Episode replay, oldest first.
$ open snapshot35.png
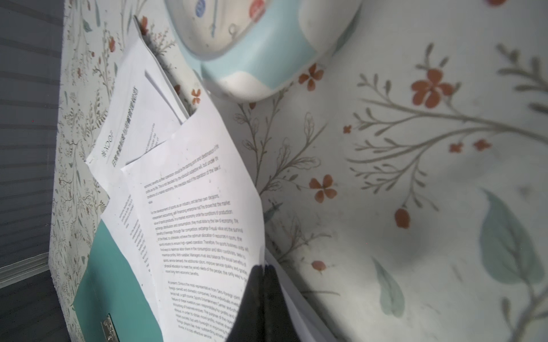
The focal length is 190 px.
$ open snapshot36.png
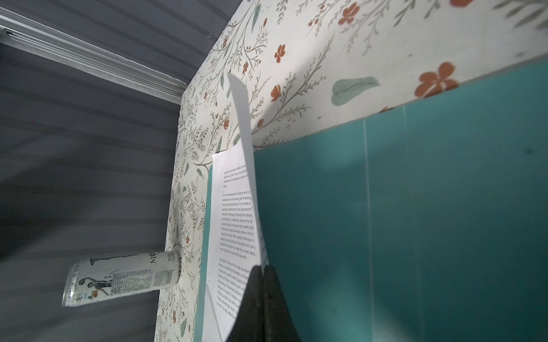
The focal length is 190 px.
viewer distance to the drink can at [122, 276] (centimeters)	28.9
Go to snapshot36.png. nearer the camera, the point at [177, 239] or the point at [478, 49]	point at [478, 49]
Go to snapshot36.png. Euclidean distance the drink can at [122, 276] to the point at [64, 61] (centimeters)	45.5
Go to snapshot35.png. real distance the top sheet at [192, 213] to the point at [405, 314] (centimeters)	14.4
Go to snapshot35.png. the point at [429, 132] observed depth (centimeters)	7.5
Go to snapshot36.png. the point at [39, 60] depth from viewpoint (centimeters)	40.1
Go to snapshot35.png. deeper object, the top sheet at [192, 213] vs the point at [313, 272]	top sheet at [192, 213]
